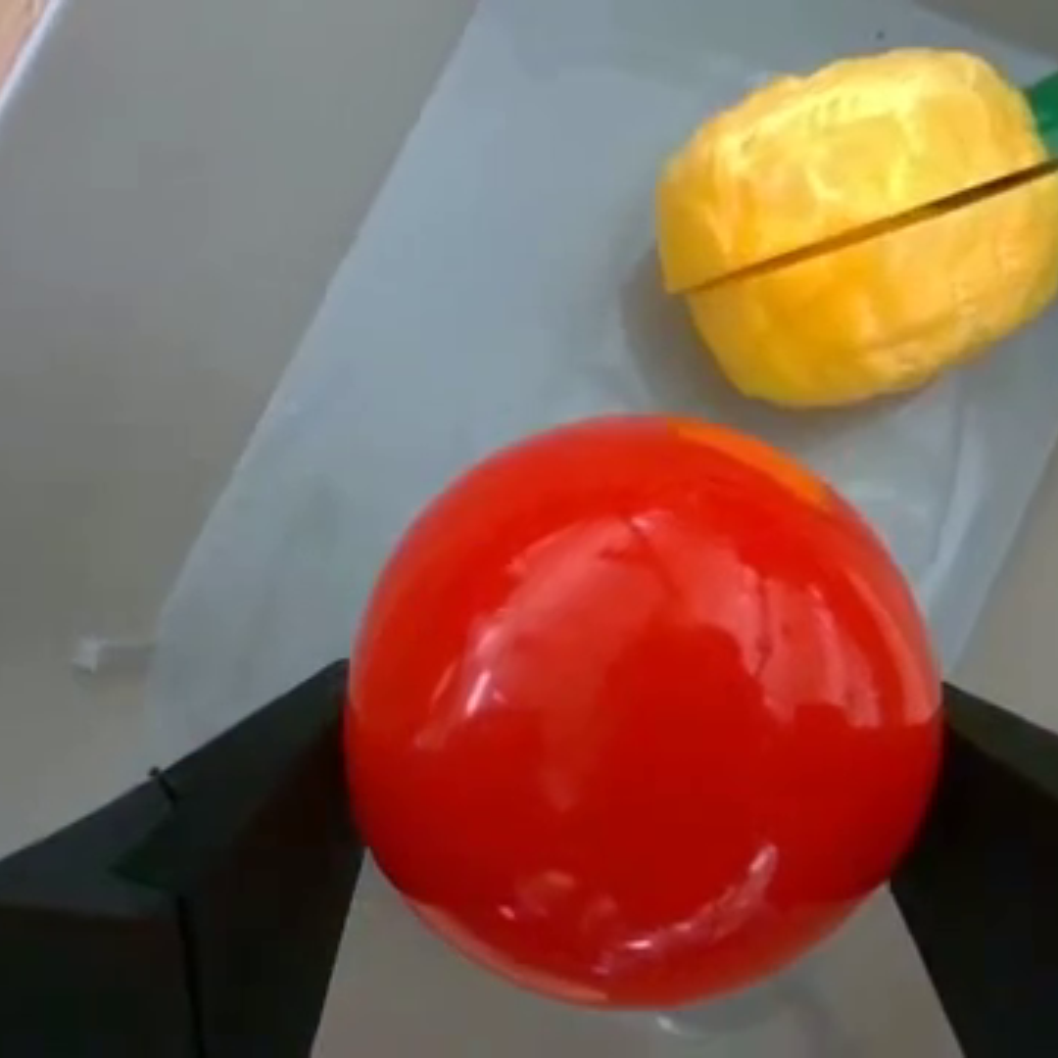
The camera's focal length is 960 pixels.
will need to grip the red round fruit near (642, 718), how wide is it
[a] 3 centimeters
[b] 5 centimeters
[c] 1 centimeter
[d] 2 centimeters
[b] 5 centimeters
